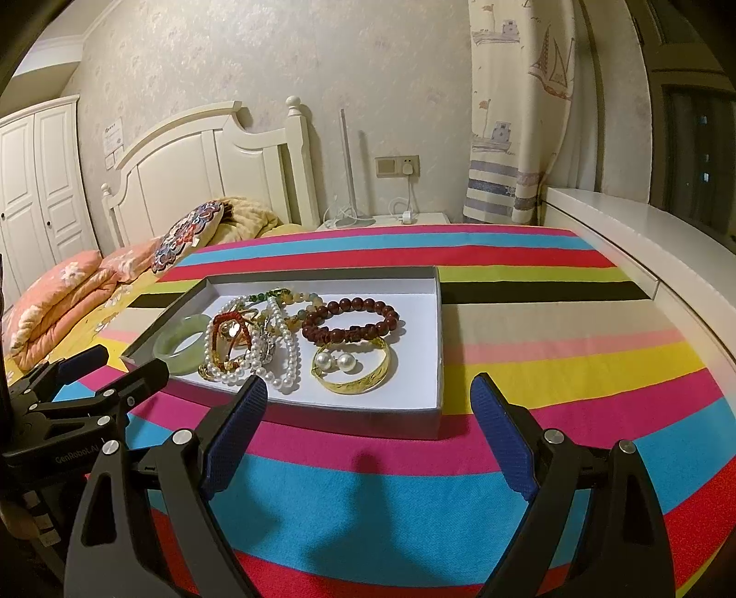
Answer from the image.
The Euclidean distance from the surface at x=387, y=71 to the surface at x=568, y=204 measures 0.873 meters.
Going straight from the surface at x=224, y=416 to the surface at x=423, y=330 covers 0.186 meters.
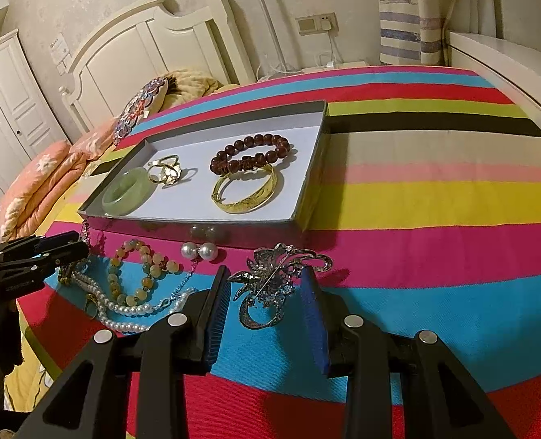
The Euclidean distance from the surface at x=310, y=84 to the surface at x=145, y=87 measures 0.912 meters.
Going straight from the surface at x=230, y=120 to the surface at x=409, y=205 covers 0.232 meters.
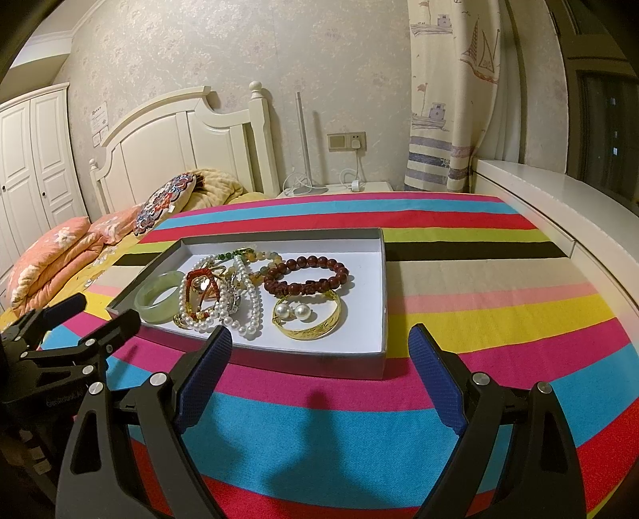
The Euclidean distance from the surface at x=163, y=155 to the surface at x=366, y=357 measures 1.530 meters.
Going straight from the surface at x=388, y=292 to the surface at x=501, y=164 covers 0.528 meters.
